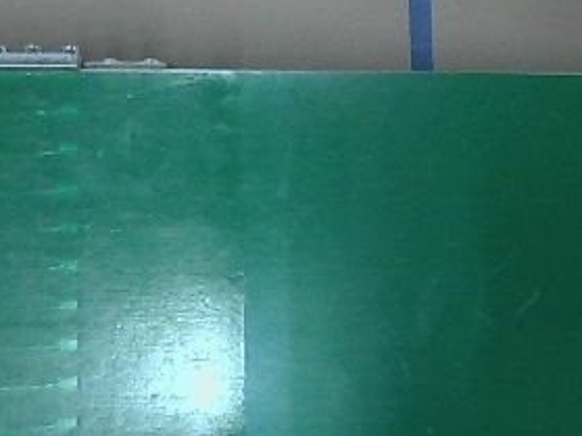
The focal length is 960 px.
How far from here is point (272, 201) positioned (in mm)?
377

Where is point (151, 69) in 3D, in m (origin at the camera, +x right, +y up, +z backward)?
(-0.053, 0.057, -0.381)

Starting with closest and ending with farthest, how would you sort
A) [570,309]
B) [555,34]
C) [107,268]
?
[570,309] → [107,268] → [555,34]

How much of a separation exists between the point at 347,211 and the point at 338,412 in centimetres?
7.7

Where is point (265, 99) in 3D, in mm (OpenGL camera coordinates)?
(-9, 46, -377)

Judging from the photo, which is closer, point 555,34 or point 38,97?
point 38,97

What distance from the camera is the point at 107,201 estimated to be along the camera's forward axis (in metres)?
0.384

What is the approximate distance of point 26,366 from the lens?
38.6 centimetres

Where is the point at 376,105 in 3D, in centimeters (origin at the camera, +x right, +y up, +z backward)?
(3.3, 4.3, -37.2)

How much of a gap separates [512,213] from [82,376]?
17.7 cm

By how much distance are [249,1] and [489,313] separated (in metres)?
0.185

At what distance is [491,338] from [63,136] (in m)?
0.182

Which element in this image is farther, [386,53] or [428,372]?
[386,53]

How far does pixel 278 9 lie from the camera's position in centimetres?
44.6

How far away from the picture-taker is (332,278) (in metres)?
0.373

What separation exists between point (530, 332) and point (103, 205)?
17.2cm

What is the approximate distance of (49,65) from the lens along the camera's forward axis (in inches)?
15.17

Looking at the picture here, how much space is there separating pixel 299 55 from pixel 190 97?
81mm

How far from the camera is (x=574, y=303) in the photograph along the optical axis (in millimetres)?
360

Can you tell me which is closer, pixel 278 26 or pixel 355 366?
pixel 355 366

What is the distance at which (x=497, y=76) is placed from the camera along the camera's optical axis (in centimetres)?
36.5

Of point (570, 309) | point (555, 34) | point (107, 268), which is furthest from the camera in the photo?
point (555, 34)

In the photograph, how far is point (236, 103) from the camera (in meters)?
0.379
